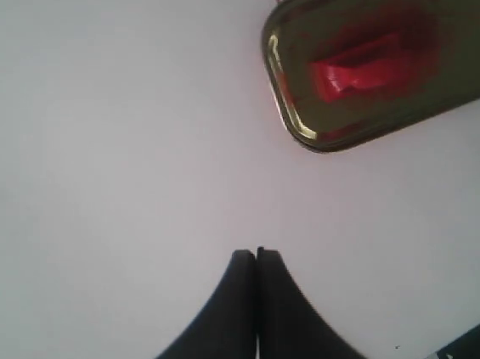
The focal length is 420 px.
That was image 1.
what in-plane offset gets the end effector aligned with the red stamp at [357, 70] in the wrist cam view right 5.6 cm; up 4.3 cm
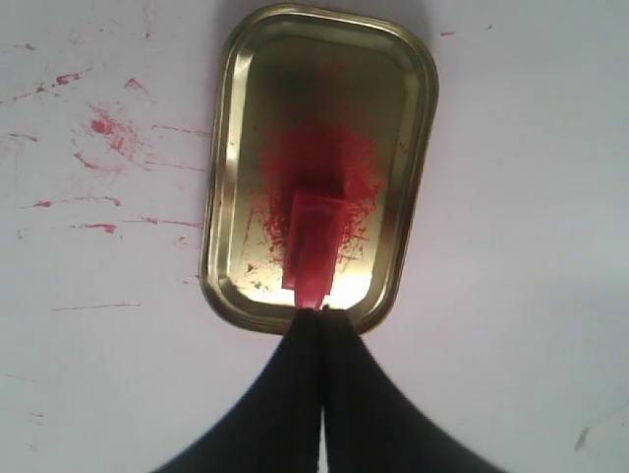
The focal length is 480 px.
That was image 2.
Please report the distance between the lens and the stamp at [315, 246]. 19.2 cm
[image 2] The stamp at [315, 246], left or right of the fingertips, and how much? left 0.1 cm
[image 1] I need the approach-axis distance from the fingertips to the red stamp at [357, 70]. 12.7 cm
